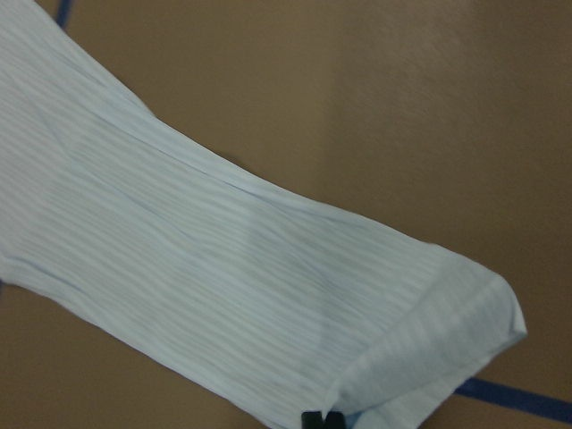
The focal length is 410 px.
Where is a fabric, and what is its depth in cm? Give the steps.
Position in the image: (282, 299)
Edge pixels: (151, 356), (257, 177)
Span in pixels = √((257 - 151)² + (356 - 177)²) = 208 px
Physical span ≈ 11.7 cm
Distance = focal length · physical span / span in pixels = 410 · 11.7 / 208 = 23.1 cm
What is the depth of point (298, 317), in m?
0.22
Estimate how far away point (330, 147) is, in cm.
22.9
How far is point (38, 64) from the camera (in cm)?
26.9
